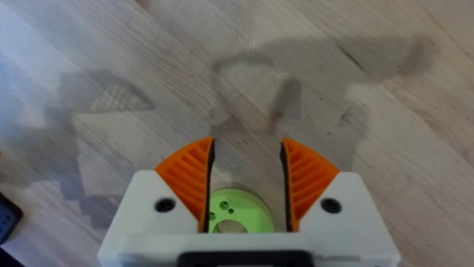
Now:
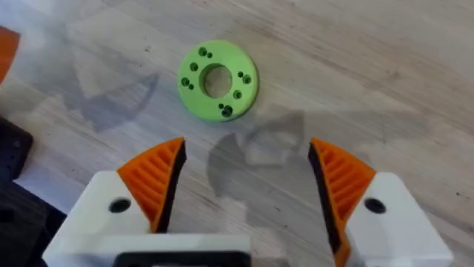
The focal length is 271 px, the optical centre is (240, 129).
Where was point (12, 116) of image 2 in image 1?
[1, 185]
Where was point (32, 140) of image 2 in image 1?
[22, 214]
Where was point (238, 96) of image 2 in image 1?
hidden
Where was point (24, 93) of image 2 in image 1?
[16, 167]
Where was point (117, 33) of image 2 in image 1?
[131, 141]
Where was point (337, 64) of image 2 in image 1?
hidden
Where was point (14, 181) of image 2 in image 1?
[1, 246]
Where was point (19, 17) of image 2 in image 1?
[15, 85]
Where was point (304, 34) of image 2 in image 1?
hidden
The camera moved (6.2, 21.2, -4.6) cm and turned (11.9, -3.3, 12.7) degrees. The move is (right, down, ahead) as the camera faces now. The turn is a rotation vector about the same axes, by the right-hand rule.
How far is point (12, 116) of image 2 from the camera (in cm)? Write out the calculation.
Same point in image 1: (1, 185)
Lens distortion: small
With the camera's turn undone = (1, 185) rotated by (-11.9, 3.3, -12.7) degrees = (33, 296)
Disparity in y = 296 - 116 = 180 px
Pixels from centre = 296 - 129 = 167 px
Depth = (focal length * move down - pixels from centre * move ahead) / disparity = (271 * 21.2 - 167 * (-4.6)) / 180 = (5745.2 - (-768.2)) / 180 = 6513.4 / 180 = 36.2 cm
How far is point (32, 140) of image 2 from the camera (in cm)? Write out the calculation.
Same point in image 1: (22, 214)
Lens distortion: small
With the camera's turn undone = (22, 214) rotated by (-11.9, 3.3, -12.7) degrees = (56, 325)
Disparity in y = 325 - 140 = 185 px
Pixels from centre = 325 - 129 = 196 px
Depth = (focal length * move down - pixels from centre * move ahead) / disparity = (271 * 21.2 - 196 * (-4.6)) / 185 = (5745.2 - (-901.6)) / 185 = 6646.8 / 185 = 35.9 cm
